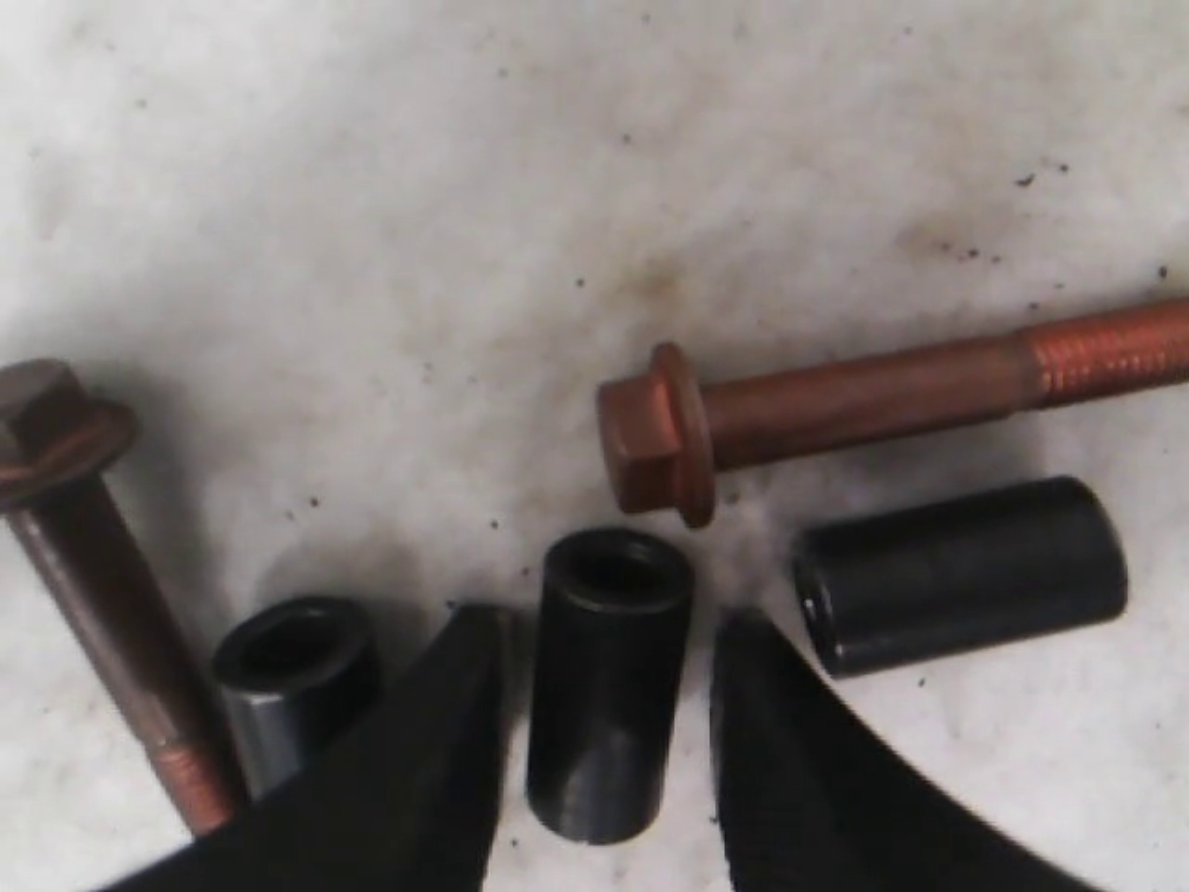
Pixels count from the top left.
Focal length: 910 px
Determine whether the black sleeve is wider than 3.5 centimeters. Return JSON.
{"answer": false}
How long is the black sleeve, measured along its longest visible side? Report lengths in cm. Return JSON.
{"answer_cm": 3.9}
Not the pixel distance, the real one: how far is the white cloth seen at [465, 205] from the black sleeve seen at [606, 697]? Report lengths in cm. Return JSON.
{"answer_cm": 5.7}
